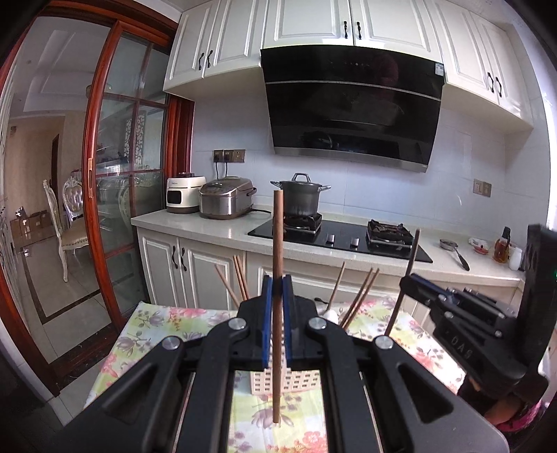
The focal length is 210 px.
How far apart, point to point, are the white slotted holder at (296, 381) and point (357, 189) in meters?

1.137 meters

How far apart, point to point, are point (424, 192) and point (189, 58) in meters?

1.691 meters

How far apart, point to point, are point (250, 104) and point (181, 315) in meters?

1.333 meters

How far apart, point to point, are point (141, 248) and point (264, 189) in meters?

0.889 meters

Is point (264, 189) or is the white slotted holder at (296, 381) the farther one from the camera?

point (264, 189)

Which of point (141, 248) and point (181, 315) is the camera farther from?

point (141, 248)

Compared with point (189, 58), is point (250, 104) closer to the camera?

no

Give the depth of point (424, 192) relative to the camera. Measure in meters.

1.078 meters

